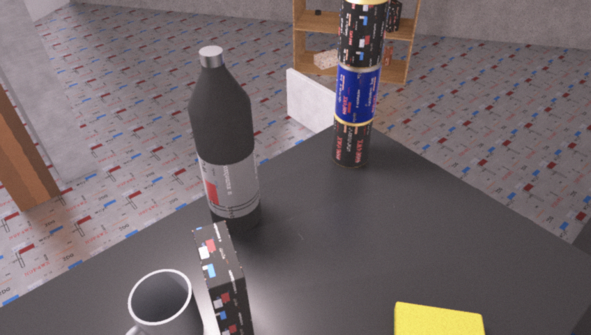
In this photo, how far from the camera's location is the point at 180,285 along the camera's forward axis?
55.1cm

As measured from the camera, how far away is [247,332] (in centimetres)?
50.8

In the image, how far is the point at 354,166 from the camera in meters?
0.812

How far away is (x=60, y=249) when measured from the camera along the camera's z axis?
1563 mm

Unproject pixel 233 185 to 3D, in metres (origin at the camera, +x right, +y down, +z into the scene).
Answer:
(-0.094, 0.027, 0.625)

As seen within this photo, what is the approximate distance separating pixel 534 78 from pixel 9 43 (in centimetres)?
263.8

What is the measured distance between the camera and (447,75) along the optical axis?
249.8 centimetres

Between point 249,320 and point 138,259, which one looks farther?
point 138,259

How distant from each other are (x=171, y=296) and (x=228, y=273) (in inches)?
7.16

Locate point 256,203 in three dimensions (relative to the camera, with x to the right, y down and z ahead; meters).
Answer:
(-0.065, 0.060, 0.689)

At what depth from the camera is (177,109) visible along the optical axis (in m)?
2.260

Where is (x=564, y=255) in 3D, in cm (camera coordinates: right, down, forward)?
(43.0, 14.1, 65.9)

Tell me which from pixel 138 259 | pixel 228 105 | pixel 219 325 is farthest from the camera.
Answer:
pixel 138 259

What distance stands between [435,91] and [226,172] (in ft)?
6.654

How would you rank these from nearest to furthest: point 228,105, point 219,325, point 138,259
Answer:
point 219,325 < point 228,105 < point 138,259

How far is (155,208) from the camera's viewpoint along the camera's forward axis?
5.627 ft

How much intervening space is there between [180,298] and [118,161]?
5.038 feet

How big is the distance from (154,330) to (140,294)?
0.060 m

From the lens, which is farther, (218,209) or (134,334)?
(218,209)

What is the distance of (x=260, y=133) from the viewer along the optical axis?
2088mm

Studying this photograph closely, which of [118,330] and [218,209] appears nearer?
[118,330]

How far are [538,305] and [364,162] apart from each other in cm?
37.4

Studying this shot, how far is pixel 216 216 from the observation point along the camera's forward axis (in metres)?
0.683
